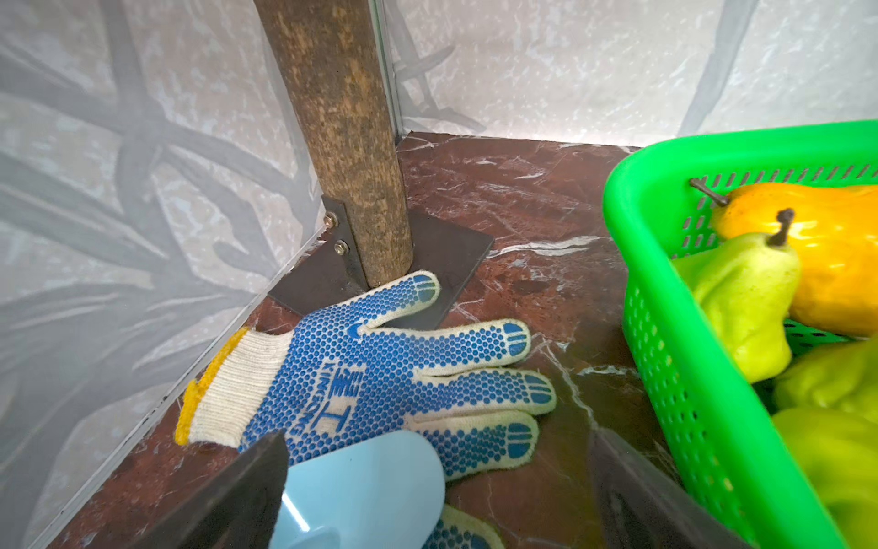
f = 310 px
Find a blue-dotted glove and give the pixel. (Use "can't see it" if it's out of view.)

(380,380)

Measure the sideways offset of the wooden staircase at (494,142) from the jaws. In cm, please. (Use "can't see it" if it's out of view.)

can't see it

